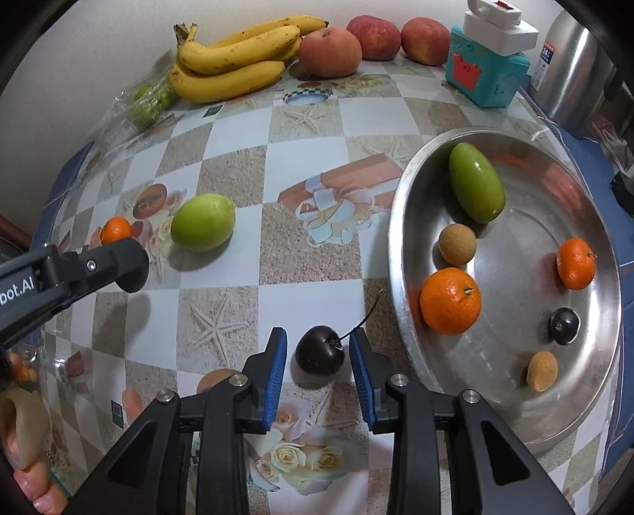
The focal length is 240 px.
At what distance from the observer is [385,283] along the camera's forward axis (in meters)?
0.14

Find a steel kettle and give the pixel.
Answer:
[575, 71]

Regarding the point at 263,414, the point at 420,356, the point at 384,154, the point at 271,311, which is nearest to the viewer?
the point at 263,414

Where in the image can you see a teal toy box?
[486, 75]

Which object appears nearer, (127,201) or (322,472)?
(322,472)

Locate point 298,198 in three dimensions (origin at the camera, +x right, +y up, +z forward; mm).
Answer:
(-13, 53, 170)

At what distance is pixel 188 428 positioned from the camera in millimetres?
60

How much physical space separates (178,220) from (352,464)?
19.4cm

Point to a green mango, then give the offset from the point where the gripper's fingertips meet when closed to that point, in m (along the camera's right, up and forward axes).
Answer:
(476,186), offset (0.101, 0.091, -0.007)

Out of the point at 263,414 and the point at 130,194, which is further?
the point at 130,194

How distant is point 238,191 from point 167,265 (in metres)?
0.08

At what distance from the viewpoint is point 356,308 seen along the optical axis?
5.66 inches

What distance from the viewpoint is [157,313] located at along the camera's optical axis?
163 millimetres

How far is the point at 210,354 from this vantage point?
0.15 meters

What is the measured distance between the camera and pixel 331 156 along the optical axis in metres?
0.18

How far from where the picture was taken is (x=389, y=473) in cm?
10.9

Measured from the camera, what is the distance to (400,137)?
0.17 metres

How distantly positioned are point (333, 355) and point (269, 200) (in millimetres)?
119

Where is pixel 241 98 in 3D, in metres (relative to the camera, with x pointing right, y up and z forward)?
(-0.089, 0.209, 0.227)

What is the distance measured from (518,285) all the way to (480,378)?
72mm

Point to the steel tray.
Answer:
[594,222]

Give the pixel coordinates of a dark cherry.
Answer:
(564,325)
